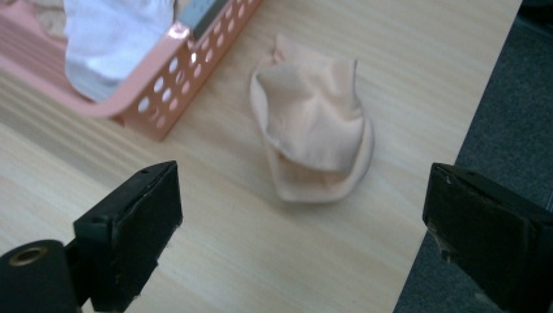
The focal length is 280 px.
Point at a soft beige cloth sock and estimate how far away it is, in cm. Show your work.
Location: (309, 114)
Endpoints: (293, 41), (331, 199)
Size in pixels = sqrt((331 - 293)^2 + (199 - 41)^2) = 163 px
Physical size ≈ 13.5 cm
Depth = focal length * physical size / size in pixels = 280 * 13.5 / 163 = 23.2 cm
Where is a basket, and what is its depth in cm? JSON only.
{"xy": [187, 65], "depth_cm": 18.6}
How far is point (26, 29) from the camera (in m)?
0.233
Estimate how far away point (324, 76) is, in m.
0.232
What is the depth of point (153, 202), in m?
0.076
